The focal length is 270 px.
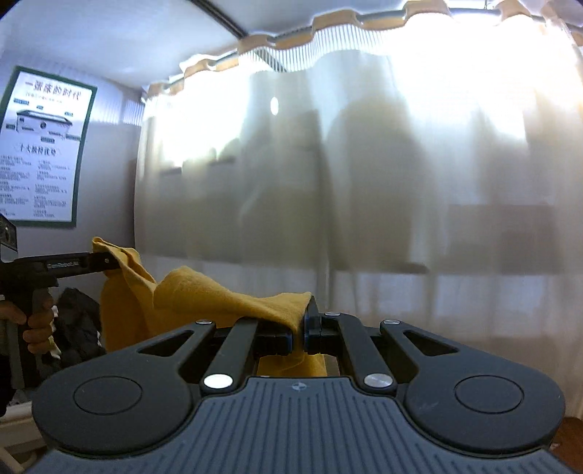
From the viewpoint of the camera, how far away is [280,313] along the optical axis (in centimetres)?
9.8

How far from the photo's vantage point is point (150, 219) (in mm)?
1040

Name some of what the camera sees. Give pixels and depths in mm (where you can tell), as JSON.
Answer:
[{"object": "sheer curtain", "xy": [400, 182], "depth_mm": 637}, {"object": "yellow garment", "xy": [204, 295]}]

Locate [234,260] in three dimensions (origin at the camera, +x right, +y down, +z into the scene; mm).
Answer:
(-202, 78, 902)

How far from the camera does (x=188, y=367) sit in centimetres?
6.3

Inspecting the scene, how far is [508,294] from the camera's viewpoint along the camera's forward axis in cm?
49.2

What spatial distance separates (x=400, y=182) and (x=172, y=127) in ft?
3.133

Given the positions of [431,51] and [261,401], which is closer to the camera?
[261,401]

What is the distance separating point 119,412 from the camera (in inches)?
1.52

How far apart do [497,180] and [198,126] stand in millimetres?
1034

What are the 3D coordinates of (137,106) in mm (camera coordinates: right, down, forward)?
(-784, -650, 1080)

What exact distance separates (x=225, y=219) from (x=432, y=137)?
2.271ft

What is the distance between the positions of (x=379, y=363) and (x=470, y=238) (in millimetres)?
626

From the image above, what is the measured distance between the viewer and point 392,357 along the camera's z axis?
0.071m

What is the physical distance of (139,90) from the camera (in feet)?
3.529

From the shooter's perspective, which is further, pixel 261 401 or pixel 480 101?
pixel 480 101

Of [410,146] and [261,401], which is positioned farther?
[410,146]

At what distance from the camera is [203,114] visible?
96.9 centimetres
